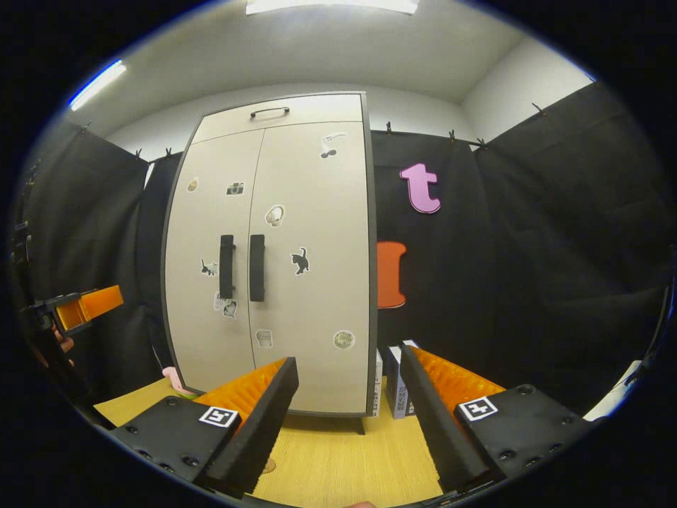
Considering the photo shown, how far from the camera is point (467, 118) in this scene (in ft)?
5.251

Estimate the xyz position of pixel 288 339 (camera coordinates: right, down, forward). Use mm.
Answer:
(-111, 212, 451)

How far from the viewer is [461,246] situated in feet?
3.184

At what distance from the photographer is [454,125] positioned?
1580 mm

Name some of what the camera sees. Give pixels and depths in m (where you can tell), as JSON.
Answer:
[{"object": "cabinet", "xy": [312, 268], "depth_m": 0.466}, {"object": "wooden table", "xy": [340, 458]}]

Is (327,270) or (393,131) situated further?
(393,131)

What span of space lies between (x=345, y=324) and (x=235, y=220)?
371 mm

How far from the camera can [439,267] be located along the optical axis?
0.965 m

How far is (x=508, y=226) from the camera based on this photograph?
861 millimetres

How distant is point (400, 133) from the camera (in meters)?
1.126

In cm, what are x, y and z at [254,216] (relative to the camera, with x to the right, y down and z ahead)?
(-19.4, -9.9, 48.7)

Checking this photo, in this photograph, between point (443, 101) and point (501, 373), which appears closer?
point (501, 373)

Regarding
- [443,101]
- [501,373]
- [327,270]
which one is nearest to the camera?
[327,270]

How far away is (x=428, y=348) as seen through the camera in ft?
3.043

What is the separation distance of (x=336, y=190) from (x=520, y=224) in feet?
2.953

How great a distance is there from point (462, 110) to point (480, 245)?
186.9cm

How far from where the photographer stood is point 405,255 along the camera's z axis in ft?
3.227

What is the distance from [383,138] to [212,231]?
108.8 centimetres
